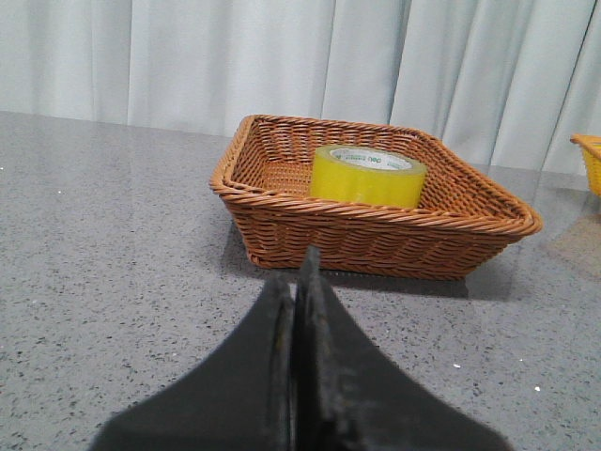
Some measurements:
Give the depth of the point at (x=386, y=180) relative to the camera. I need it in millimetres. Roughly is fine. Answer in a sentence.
Relative to the camera, the point at (x=386, y=180) sits at a depth of 409 millimeters.
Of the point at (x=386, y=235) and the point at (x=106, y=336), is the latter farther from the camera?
no
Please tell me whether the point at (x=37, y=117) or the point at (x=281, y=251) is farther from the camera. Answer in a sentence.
Looking at the point at (x=37, y=117) and the point at (x=281, y=251), the one further back is the point at (x=37, y=117).
